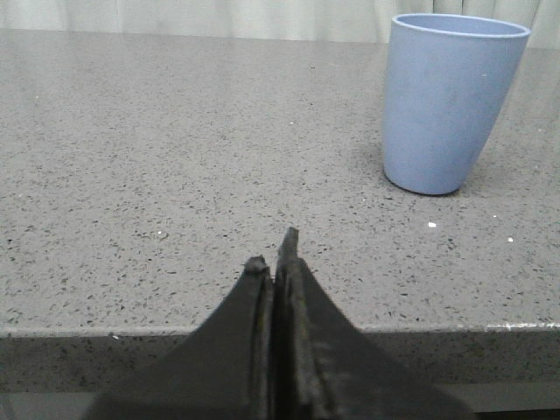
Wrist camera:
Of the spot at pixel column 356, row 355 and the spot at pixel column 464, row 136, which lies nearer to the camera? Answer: the spot at pixel column 356, row 355
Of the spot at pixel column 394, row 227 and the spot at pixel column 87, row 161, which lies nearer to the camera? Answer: the spot at pixel column 394, row 227
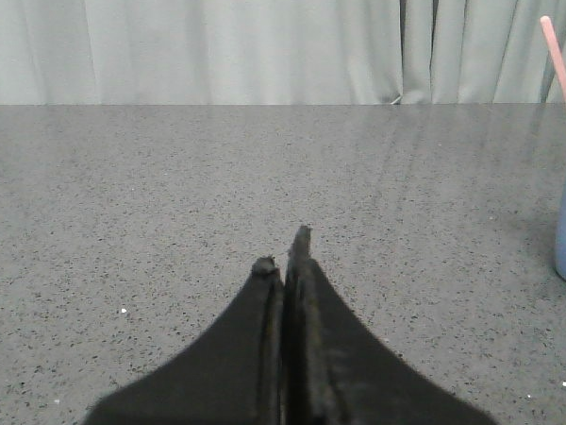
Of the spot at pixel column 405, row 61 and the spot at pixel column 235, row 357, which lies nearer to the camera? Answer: the spot at pixel column 235, row 357
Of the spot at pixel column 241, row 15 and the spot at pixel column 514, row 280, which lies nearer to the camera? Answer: the spot at pixel column 514, row 280
